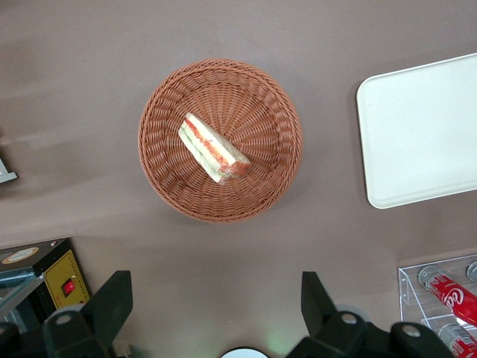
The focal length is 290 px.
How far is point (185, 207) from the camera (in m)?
0.55
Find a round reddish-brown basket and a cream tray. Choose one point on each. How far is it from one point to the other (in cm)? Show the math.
Round reddish-brown basket: pixel (159, 171), depth ≈ 54.5 cm
Cream tray: pixel (425, 134), depth ≈ 56.7 cm
Difference across the image ≈ 52.2 cm
Depth difference = 56.7 - 54.5 = 2.2 cm
Total distance = √(difference across the image² + depth difference²) = √(52.2² + 2.2²) = 52.2 cm
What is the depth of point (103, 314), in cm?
11.8
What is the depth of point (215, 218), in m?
0.55
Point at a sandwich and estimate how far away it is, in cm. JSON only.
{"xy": [212, 149], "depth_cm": 47.0}
